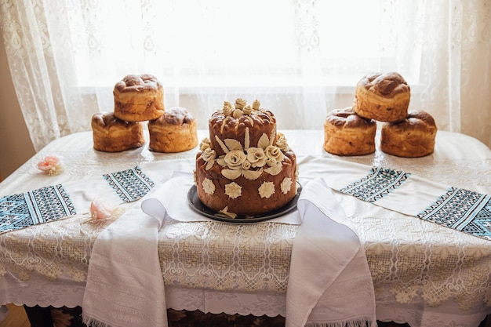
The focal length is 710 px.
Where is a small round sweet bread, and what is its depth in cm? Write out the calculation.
Position in the image: (409, 136)
Endpoints: (380, 144), (437, 128)
Span in pixels = √((437 − 380)² + (144 − 128)²) = 59 px
True span ≈ 18.9 cm
Distance = focal length × true span ÷ span in pixels = 710 × 18.9 ÷ 59 = 227.4 cm
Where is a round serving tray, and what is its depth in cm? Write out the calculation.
Position in the image: (239, 219)
Endpoints: (189, 205), (295, 208)
Span in pixels = √((295 − 189)² + (208 − 205)²) = 106 px
True span ≈ 28.6 cm
Distance = focal length × true span ÷ span in pixels = 710 × 28.6 ÷ 106 = 191.6 cm
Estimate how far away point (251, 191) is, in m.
1.840
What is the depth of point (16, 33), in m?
2.768
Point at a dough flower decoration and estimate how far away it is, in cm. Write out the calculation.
Position in the image: (249, 158)
Endpoints: (203, 158), (283, 155)
Span in pixels = √((283 − 203)² + (158 − 155)²) = 80 px
True span ≈ 20.6 cm
Distance = focal length × true span ÷ span in pixels = 710 × 20.6 ÷ 80 = 182.8 cm
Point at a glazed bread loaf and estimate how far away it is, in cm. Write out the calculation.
Position in the image: (245, 163)
Endpoints: (238, 99), (249, 216)
Span in pixels = √((249 − 238)² + (216 − 99)²) = 118 px
True span ≈ 30.9 cm
Distance = focal length × true span ÷ span in pixels = 710 × 30.9 ÷ 118 = 185.9 cm
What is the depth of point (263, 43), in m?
2.754
